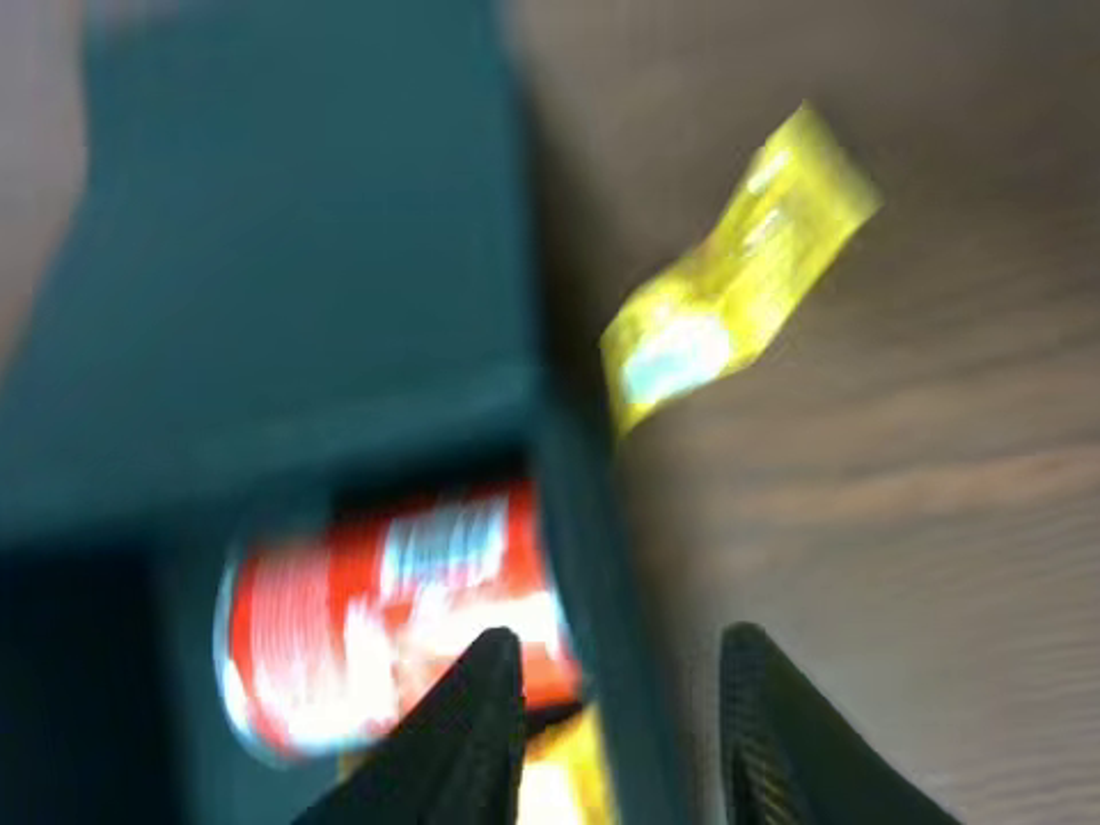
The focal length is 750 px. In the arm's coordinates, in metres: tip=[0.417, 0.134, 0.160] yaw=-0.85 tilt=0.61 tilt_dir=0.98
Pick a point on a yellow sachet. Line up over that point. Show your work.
Yellow sachet: at (745, 264)
Where the gripper would land: (702, 586)
Error right in the picture ≈ 0.019 m
Error up in the picture ≈ 0.106 m
Picture right, in the arm's axes = (cos(yaw), sin(yaw)) = (cos(-0.85), sin(-0.85)) = (0.660, -0.751)
Picture up, in the arm's axes = (-sin(yaw), cos(yaw)) = (0.751, 0.660)
Move = error right · picture right + error up · picture up = 0.019 · (0.660, -0.751) + 0.106 · (0.751, 0.660) = (0.092, 0.056) m
Target = tip + move = (0.417, 0.134) + (0.092, 0.056) = (0.509, 0.190) m
Length of the move = √(0.092² + 0.056²) = 0.108 m
Lined up already (within 0.02 m)? 0.108 ≥ 0.02, so no
